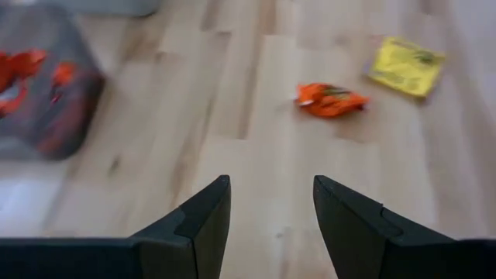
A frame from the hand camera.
- the yellow packet width: 7 cm
- the yellow packet camera depth: 29 cm
